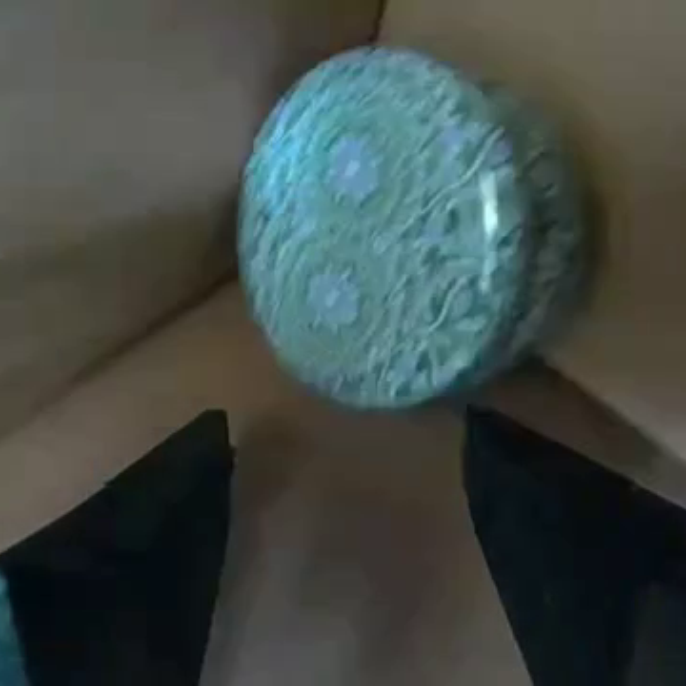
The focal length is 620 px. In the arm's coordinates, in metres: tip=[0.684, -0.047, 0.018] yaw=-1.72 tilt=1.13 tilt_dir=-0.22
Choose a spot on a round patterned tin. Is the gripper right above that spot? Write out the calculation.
Round patterned tin: at (404, 229)
Where the gripper would land: (341, 496)
Error right in the picture ≈ 0.003 m
Error up in the picture ≈ 0.028 m
Picture right, in the arm's axes = (cos(yaw), sin(yaw)) = (cos(-1.72), sin(-1.72)) = (-0.149, -0.989)
Picture up, in the arm's axes = (-sin(yaw), cos(yaw)) = (0.989, -0.149)
Move = error right × picture right + error up × picture up = 0.003 × (-0.149, -0.989) + 0.028 × (0.989, -0.149) = (0.027, -0.007) m
New position = tip + move = (0.684, -0.047) + (0.027, -0.007) = (0.711, -0.054) m
Distance to move = √(0.027² + (-0.007)²) = 0.028 m
Lined up (within 0.02 m)? 0.028 ≥ 0.02, so no
